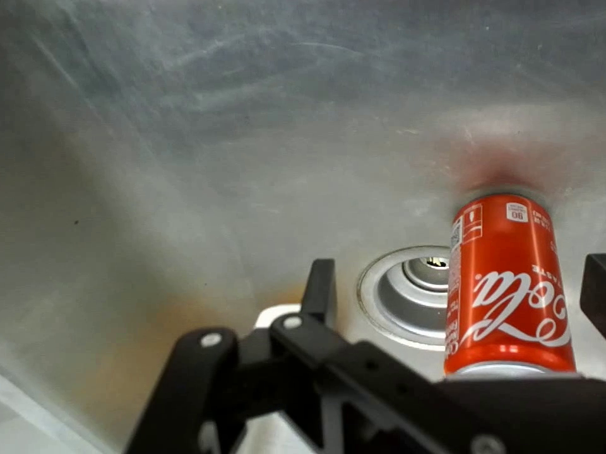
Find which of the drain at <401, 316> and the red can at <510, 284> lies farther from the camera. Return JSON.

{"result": "drain"}

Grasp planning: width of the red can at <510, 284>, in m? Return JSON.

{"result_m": 0.054}

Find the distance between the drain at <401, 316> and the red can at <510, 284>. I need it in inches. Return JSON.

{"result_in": 6.8}

